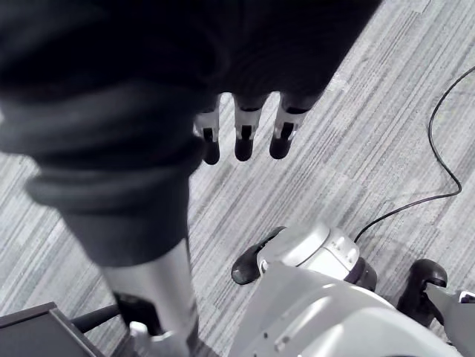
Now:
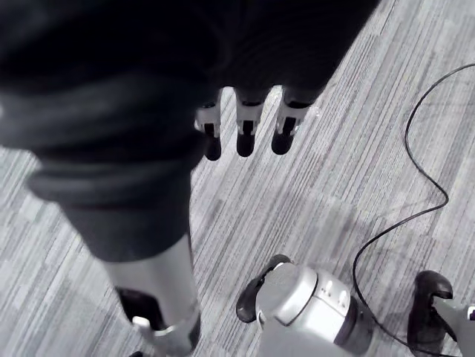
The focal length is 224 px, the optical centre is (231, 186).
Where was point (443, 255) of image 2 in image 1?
[444, 247]
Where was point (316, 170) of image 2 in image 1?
[333, 146]
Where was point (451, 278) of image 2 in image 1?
[448, 269]
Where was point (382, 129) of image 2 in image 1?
[408, 112]
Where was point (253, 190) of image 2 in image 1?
[264, 159]
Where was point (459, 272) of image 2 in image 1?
[456, 265]
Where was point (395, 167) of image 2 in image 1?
[413, 153]
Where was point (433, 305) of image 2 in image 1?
[425, 291]
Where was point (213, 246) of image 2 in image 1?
[217, 209]
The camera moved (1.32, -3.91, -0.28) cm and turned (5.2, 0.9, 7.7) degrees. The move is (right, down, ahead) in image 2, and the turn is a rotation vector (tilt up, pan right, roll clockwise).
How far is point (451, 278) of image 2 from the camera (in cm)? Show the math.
Same point in image 1: (448, 269)
Lens distortion: too large to triangulate
Estimated depth ≈ 48.4 cm
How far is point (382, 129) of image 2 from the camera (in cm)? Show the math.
Same point in image 1: (408, 112)
Lens distortion: small
With the camera's turn undone = (408, 112) rotated by (-5.2, -0.9, -7.7) degrees = (388, 113)
Parallax in y = 113 - 129 = -16 px
Pixels from centre = 113 - 186 = -73 px
Depth = (focal length × move down - pixels from centre × move ahead) / parallax = (224 × (-3.91) - (-73) × (-0.28)) / (-16) = (-875.84 - 20.44) / (-16) = -896.28 / (-16) = 56.0 cm
